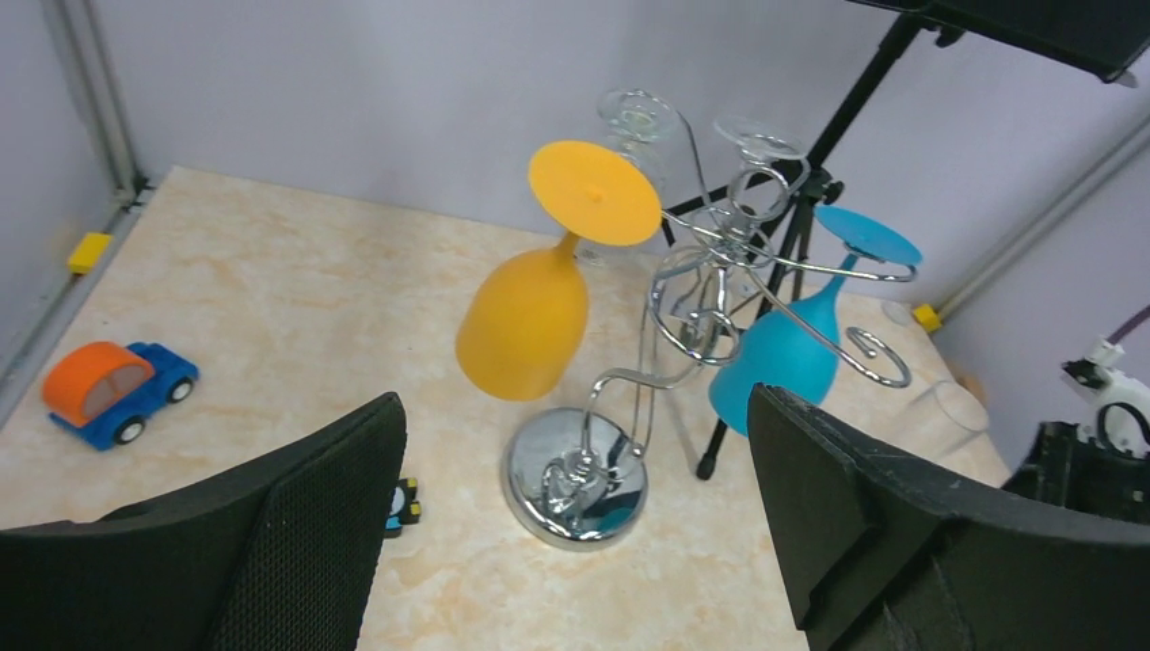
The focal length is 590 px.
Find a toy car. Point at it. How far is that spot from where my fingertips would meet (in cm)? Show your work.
Where the fingertips would meet: at (584, 402), depth: about 14.9 cm
Toy car: at (113, 383), depth: about 44.5 cm
Forward = object depth - fingertip depth = 44.5 - 14.9 = 29.6 cm
Right of the fingertips: about -36.2 cm
Down from the fingertips: about 2.5 cm
Straight-line distance = sqrt(forward^2 + right^2 + down^2) = sqrt(29.6^2 + (-36.2)^2 + 2.5^2) = 46.8 cm
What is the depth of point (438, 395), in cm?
59.7
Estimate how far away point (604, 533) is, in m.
0.539
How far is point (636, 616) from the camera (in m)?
0.514
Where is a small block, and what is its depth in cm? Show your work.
Position in the image: (90, 250)
Opposite edges: (74, 273), (100, 233)
Size in pixels = sqrt((100 - 74)^2 + (273 - 233)^2) = 48 px
Physical size: about 5.0 cm
Depth = focal length * physical size / size in pixels = 590 * 5.0 / 48 = 61.5 cm
